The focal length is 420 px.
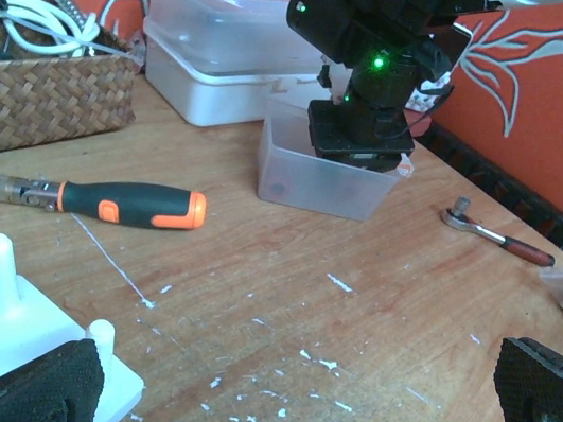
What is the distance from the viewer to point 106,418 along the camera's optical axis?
23.1 cm

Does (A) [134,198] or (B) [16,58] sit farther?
(B) [16,58]

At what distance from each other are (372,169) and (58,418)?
0.387 meters

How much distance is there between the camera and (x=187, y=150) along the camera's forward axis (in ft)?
1.580

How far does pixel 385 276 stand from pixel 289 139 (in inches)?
7.98

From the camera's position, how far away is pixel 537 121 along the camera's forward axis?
0.649 metres

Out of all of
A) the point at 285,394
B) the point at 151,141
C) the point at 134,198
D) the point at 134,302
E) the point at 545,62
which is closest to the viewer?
the point at 285,394

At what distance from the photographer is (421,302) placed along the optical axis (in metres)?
0.404

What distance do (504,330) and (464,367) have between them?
3.35 inches

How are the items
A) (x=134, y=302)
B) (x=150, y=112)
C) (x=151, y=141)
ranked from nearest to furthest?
(x=134, y=302), (x=151, y=141), (x=150, y=112)

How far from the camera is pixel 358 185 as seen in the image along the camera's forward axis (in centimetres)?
43.5

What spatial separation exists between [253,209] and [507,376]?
357 mm

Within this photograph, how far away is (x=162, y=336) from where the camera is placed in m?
0.295

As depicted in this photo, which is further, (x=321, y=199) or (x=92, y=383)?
(x=321, y=199)

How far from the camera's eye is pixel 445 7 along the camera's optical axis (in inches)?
11.02

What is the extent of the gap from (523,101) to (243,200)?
1.685ft

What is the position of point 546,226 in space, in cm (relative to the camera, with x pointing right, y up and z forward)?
(42.0, -2.4, 63.7)

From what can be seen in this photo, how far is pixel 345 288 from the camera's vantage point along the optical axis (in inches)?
15.22

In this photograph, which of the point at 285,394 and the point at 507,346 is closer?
the point at 507,346

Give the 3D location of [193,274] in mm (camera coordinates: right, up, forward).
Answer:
(-73, -53, 347)

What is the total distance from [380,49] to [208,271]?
228 mm

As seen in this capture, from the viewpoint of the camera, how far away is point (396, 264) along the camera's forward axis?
1.432 ft

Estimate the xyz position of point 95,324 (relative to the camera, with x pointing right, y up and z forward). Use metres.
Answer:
(-0.092, -0.056, 0.205)
